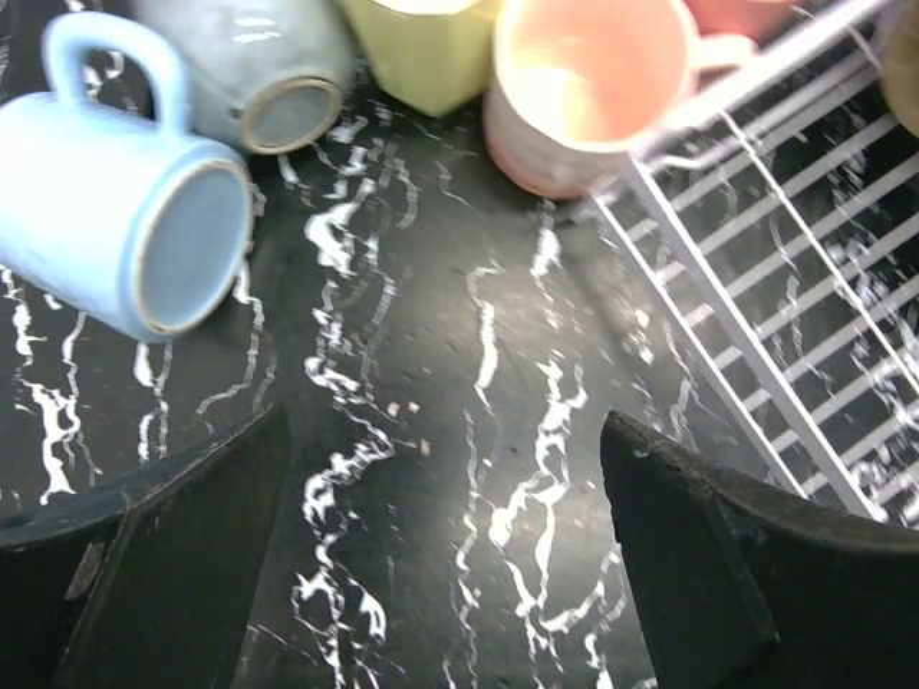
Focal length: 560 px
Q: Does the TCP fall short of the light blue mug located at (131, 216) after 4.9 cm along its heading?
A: Yes
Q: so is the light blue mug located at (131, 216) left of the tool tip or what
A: Yes
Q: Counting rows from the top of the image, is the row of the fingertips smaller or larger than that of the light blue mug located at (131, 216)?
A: Larger
